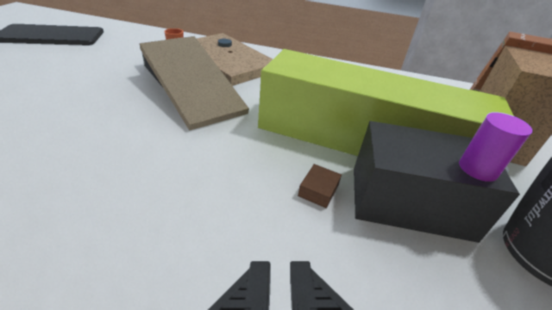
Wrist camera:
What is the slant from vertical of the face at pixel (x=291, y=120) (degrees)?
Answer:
0
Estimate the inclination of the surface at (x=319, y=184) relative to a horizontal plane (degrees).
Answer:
0
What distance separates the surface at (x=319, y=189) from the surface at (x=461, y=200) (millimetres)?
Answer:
110
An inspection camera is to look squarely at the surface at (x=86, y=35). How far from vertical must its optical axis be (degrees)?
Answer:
0
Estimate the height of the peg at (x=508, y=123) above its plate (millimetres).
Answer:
43
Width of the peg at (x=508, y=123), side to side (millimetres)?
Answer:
29
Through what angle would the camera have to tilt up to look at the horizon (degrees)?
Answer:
39
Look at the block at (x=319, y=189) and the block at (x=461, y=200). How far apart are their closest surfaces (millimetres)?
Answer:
15
